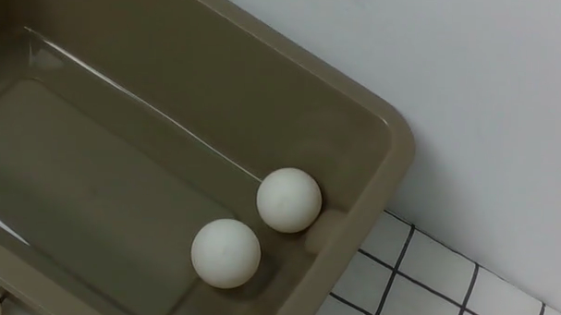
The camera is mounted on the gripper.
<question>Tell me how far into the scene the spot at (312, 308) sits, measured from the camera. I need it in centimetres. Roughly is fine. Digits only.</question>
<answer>40</answer>
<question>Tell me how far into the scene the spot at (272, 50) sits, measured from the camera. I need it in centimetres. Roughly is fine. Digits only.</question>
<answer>50</answer>
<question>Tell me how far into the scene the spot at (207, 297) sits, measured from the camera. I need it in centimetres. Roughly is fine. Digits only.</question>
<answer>49</answer>
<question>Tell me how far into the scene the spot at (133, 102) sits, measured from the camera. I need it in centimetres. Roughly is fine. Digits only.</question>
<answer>56</answer>
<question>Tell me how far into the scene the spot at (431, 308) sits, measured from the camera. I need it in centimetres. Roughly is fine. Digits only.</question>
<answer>54</answer>
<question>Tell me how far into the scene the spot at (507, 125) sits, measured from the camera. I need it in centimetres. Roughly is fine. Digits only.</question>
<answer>49</answer>
